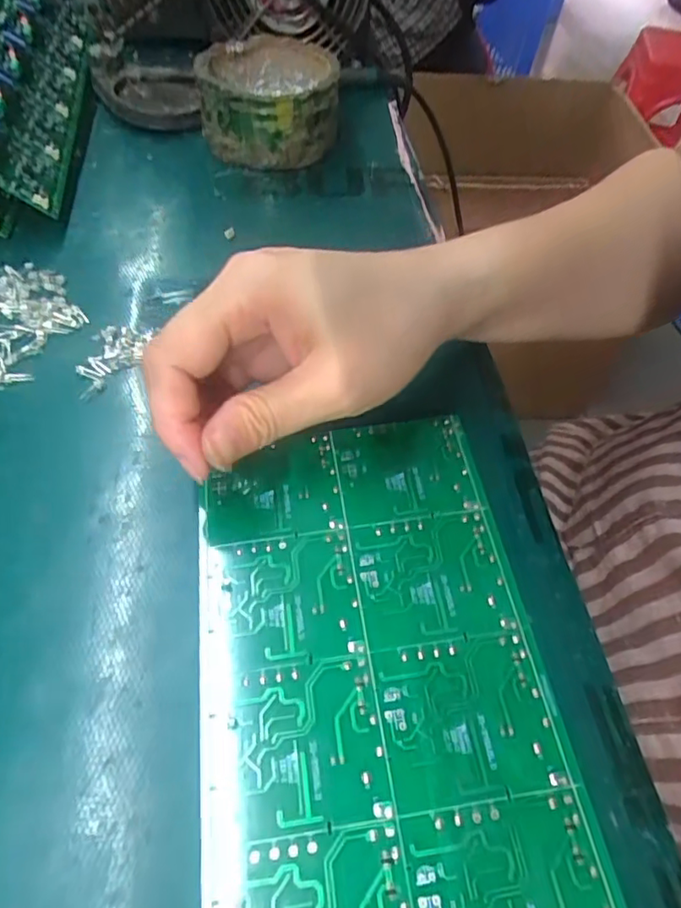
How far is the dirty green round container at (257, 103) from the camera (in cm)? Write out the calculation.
Endpoints: (199, 102), (339, 102)
Real size ~ 8.9 cm
Apparent size = 339 - 199 = 140 px
Focal length ~ 580 px
Distance from the camera = focal length * real size / apparent size = 580 * 8.9 / 140 = 36.9 cm
